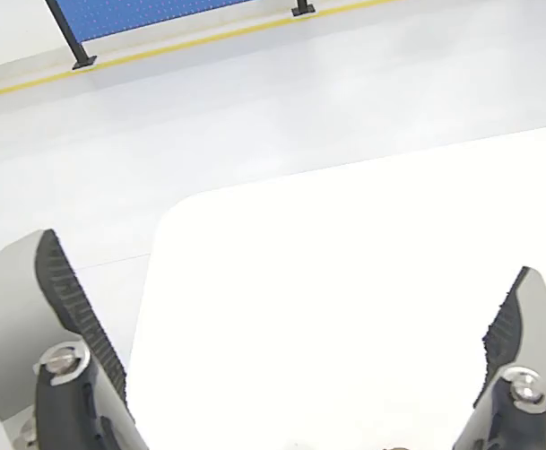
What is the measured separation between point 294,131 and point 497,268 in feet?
4.65

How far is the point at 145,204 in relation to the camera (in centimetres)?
153.8

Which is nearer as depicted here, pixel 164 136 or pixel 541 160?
pixel 541 160

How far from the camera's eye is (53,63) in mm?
2552

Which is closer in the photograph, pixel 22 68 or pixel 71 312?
pixel 71 312

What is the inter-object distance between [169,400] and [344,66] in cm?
192.0

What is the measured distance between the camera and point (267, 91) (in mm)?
1945

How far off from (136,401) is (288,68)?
197.1cm

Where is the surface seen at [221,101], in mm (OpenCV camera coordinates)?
(-230, -547, 1953)

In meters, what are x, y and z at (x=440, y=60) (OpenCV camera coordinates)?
(0.731, -0.717, 1.870)

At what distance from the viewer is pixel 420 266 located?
1.101 ft

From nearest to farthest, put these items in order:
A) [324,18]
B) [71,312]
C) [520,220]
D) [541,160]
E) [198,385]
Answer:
[71,312]
[198,385]
[520,220]
[541,160]
[324,18]

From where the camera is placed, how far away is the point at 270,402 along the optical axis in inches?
11.02

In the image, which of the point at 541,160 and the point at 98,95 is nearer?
the point at 541,160

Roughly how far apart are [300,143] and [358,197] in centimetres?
123.3

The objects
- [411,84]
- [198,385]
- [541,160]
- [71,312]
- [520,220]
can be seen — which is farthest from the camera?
[411,84]

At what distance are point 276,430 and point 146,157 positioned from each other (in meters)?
1.62

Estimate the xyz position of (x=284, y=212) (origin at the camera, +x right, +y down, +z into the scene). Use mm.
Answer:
(12, -11, 413)

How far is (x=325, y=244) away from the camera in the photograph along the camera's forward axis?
0.37 metres

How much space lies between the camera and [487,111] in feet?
5.11

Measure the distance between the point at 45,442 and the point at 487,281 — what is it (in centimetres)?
31.2

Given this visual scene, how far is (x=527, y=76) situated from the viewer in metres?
1.69

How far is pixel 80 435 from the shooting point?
2.89 inches
